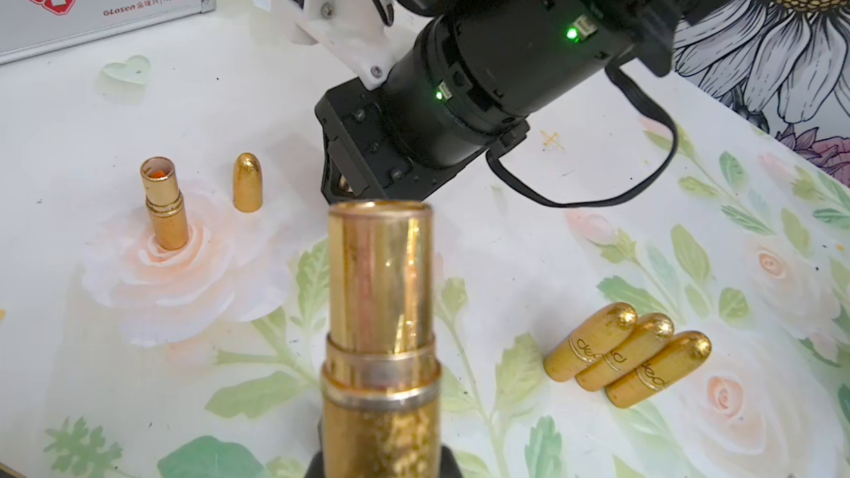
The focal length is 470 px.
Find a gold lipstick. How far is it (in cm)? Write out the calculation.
Pixel: (379, 370)
Opposite edges: (323, 410), (439, 411)
Size in pixels = √((439 − 323)² + (411 − 410)²) = 116 px
Physical size ≈ 1.7 cm
Depth = focal length × physical size / size in pixels = 470 × 1.7 / 116 = 6.9 cm
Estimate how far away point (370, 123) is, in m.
0.228
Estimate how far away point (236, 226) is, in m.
0.304
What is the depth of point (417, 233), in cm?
6.5
